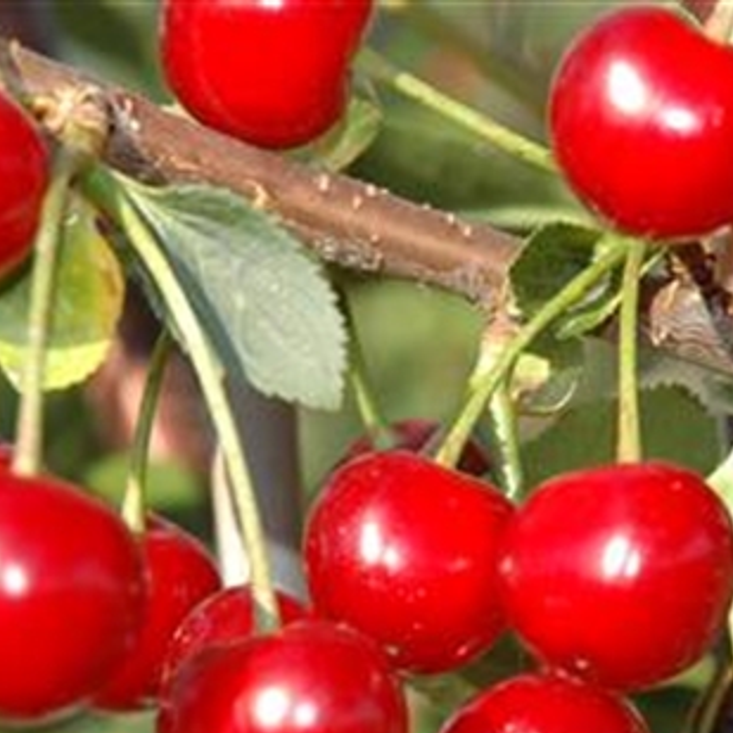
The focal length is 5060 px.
**Question:** Sanity check: how long is the cherry stem at (209, 387) really? Tell me briefly.
**Answer:** The actual length of the cherry stem at (209, 387) is close to 41 mm.

**Question:** Give me the range from the camera to the cherry stem at (209, 387). Tell me briefly.
**Answer:** Along the camera's viewing axis, the cherry stem at (209, 387) is 422 mm out.

